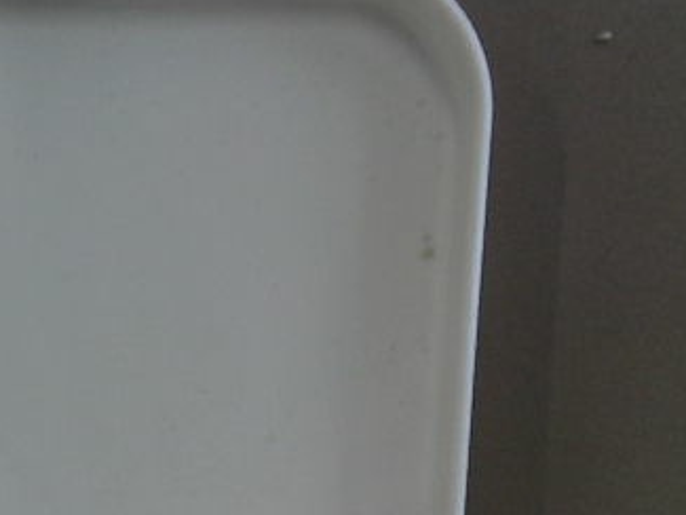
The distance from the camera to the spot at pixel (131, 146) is 22 cm.
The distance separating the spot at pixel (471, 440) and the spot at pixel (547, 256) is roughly 4 cm.
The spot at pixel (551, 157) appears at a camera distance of 21 cm.
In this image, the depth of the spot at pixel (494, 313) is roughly 21 cm.
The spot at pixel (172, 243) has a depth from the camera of 22 cm.
